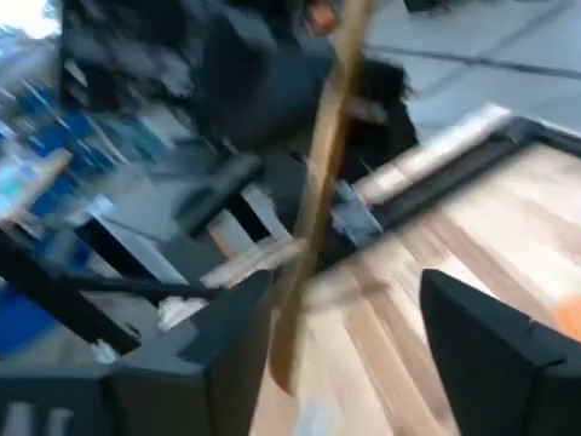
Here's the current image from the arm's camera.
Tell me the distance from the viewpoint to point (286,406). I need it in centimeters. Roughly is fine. 47
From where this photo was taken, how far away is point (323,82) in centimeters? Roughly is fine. 15
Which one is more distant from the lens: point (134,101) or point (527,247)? point (527,247)
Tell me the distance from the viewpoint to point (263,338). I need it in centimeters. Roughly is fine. 9
